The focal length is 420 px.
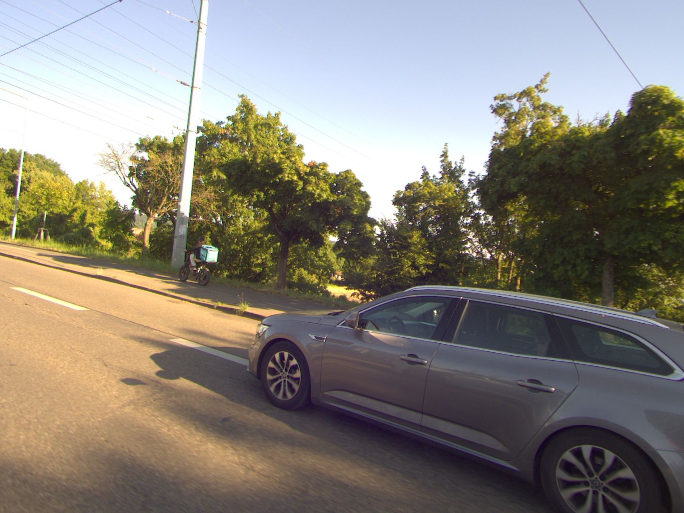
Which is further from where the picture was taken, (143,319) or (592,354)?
(143,319)

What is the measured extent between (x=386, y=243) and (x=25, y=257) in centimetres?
1503

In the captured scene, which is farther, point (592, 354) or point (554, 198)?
point (554, 198)

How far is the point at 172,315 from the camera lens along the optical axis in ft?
29.3

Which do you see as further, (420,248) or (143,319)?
(420,248)

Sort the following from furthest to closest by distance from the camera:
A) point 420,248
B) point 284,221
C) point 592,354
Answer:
1. point 420,248
2. point 284,221
3. point 592,354

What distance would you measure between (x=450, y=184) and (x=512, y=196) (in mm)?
3064

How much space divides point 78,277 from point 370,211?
31.7ft

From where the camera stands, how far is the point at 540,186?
29.2 feet

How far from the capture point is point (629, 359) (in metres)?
2.71

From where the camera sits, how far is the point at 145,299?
35.9ft

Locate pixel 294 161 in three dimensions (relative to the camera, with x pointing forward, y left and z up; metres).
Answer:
(12.63, 1.39, 2.70)

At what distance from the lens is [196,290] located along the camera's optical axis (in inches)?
518

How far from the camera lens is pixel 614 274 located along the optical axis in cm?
902

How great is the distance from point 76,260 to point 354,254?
12.7 metres

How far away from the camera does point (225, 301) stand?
1147 centimetres

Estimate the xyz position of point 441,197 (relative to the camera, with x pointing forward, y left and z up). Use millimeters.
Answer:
(12551, -2979, 1689)

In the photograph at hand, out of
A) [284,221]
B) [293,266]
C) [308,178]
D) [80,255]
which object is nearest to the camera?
[308,178]

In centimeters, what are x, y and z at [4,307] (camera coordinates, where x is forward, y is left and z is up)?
(756, 592, -87)

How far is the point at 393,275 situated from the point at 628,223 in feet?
30.9

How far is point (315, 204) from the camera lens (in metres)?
14.0

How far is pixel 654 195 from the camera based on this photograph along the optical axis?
24.6 feet

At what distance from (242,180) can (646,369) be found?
1316 cm
